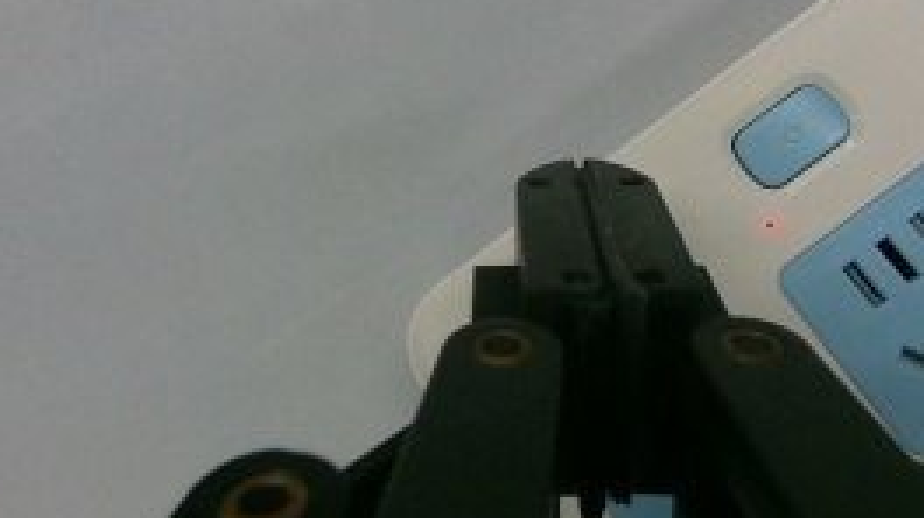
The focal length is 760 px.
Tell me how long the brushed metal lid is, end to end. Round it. No brushed metal lid in view, so I can't say.
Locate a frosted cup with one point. The camera can't see the frosted cup from here.
In the real world, how long is the blue button? No need to be exact. Roughly 19 mm.
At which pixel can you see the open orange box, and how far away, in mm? I don't see any open orange box in this image.
